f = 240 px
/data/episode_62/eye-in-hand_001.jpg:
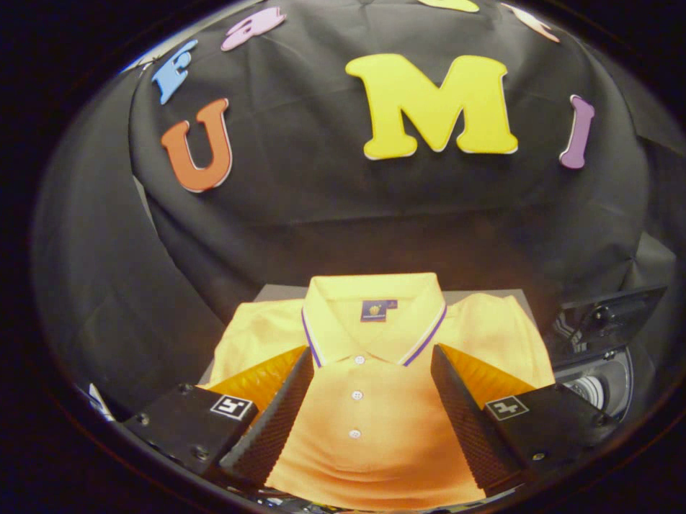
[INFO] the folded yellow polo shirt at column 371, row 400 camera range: 7 in
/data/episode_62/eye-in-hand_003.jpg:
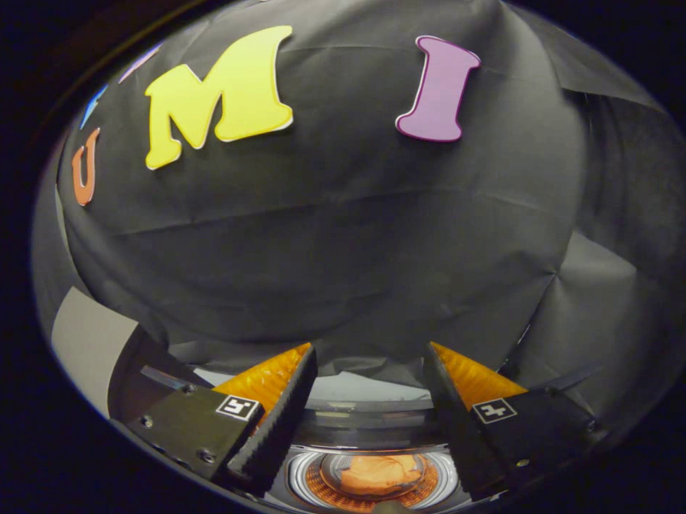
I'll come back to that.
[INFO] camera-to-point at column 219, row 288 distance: 22 in
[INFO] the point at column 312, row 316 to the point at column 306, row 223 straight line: 11 in
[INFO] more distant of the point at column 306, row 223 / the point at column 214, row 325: The point at column 214, row 325
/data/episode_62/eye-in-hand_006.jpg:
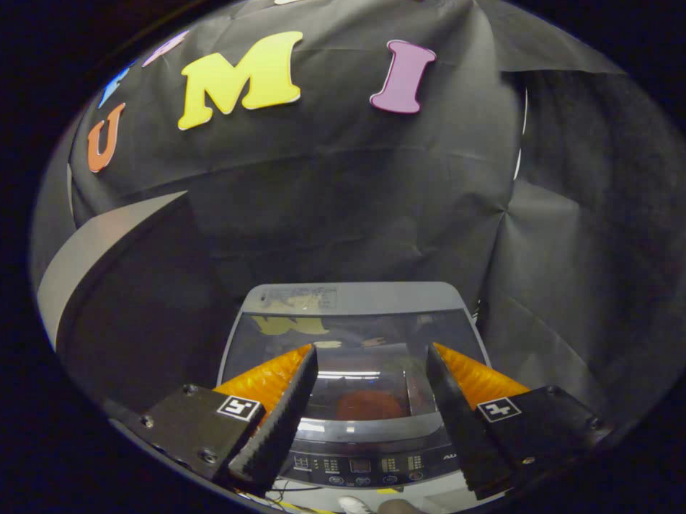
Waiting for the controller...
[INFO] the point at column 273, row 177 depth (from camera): 19 in
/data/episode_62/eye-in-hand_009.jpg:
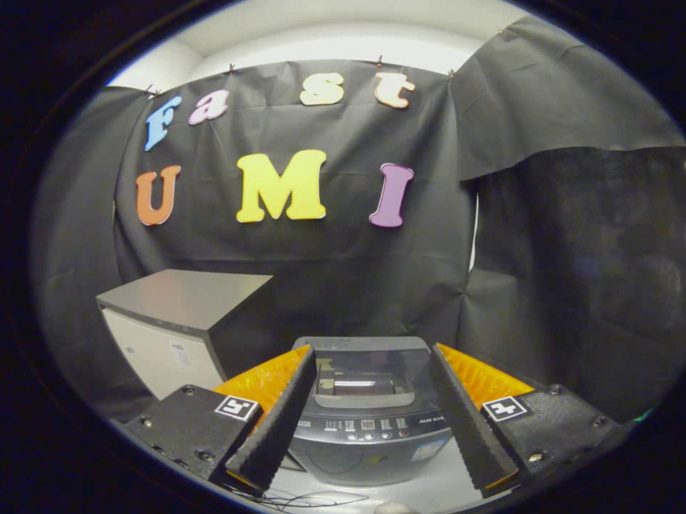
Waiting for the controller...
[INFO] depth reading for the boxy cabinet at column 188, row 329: 11 in
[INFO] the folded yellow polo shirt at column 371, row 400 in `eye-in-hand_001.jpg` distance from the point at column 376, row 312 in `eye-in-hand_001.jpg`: 5 in
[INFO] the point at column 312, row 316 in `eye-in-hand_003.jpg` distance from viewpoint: 23 in
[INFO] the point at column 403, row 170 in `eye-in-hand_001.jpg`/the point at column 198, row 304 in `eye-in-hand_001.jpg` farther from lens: The point at column 198, row 304 in `eye-in-hand_001.jpg`
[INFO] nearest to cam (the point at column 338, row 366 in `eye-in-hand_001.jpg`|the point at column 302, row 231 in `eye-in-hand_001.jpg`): The point at column 338, row 366 in `eye-in-hand_001.jpg`
